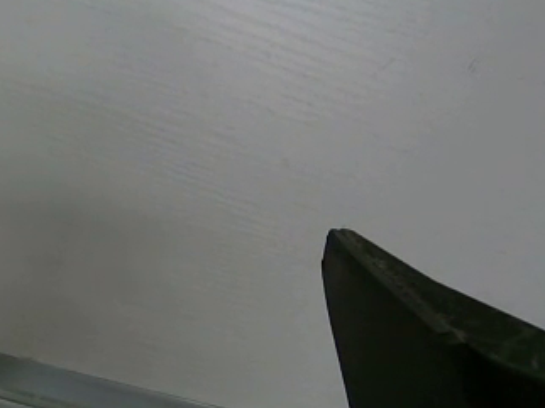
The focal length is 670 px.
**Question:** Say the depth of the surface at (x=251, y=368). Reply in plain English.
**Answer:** The depth at the surface at (x=251, y=368) is 34.6 cm.

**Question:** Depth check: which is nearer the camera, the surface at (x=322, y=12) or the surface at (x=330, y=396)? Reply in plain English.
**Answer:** In the comparison between the surface at (x=322, y=12) and the surface at (x=330, y=396), the closer to the camera is the surface at (x=322, y=12).

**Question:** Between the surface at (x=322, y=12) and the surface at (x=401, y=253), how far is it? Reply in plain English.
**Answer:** The segment joining the surface at (x=401, y=253) and the surface at (x=322, y=12) has a length of 12.4 cm.

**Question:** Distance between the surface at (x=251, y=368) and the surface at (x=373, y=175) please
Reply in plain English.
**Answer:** The real-world distance between the surface at (x=251, y=368) and the surface at (x=373, y=175) is approximately 11.5 cm.

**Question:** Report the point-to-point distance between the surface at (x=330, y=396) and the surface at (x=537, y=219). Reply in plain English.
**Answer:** A straight line from the surface at (x=330, y=396) to the surface at (x=537, y=219) would be 13.6 cm long.

